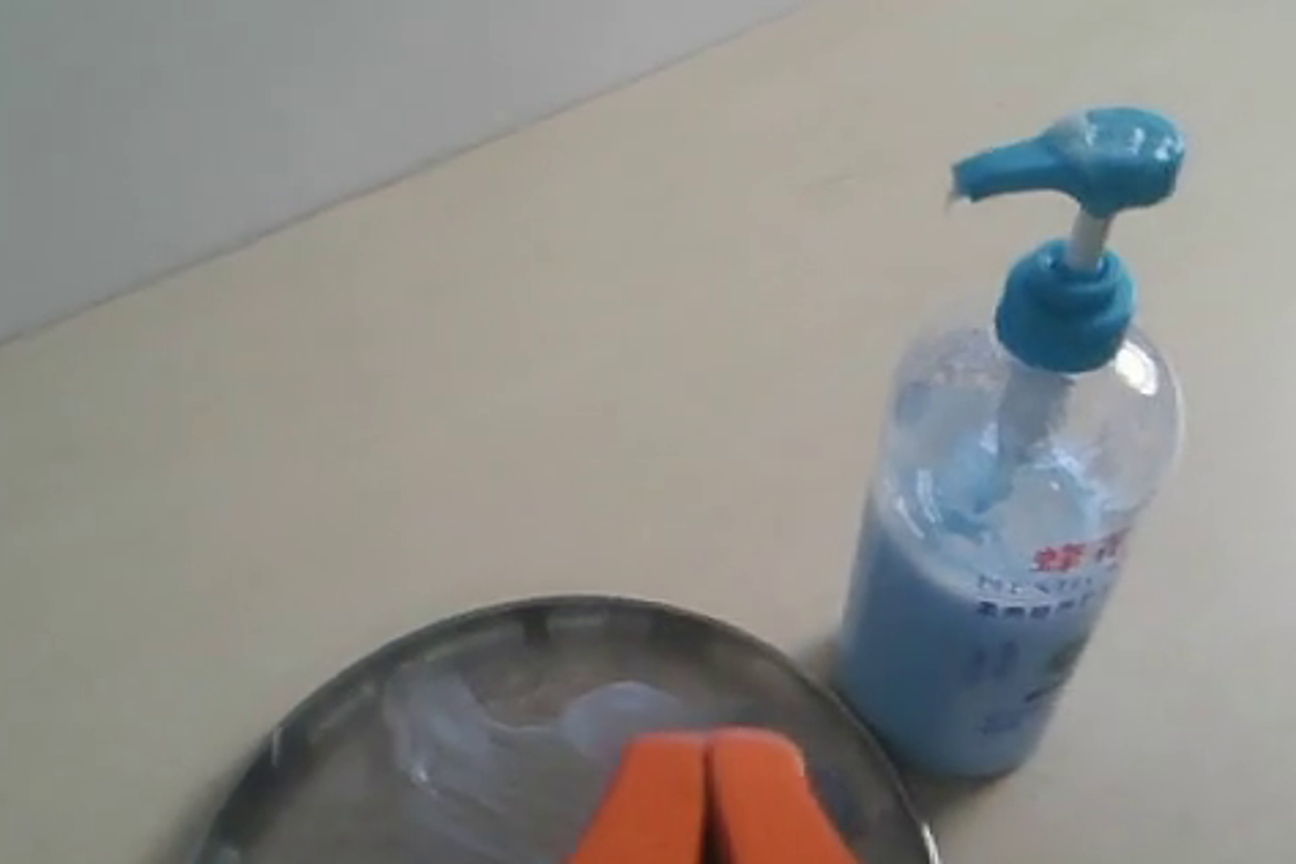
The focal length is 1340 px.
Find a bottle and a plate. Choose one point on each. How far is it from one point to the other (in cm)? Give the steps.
Bottle: at (1032, 436), depth ≈ 39.3 cm
Plate: at (400, 818), depth ≈ 48.5 cm
Difference across the image ≈ 24.5 cm
Depth difference = 48.5 - 39.3 = 9.2 cm
Total distance = √(difference across the image² + depth difference²) = √(24.5² + 9.2²) = 26.2 cm
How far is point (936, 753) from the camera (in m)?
0.492
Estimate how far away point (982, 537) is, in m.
0.404
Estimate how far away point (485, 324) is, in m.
0.654
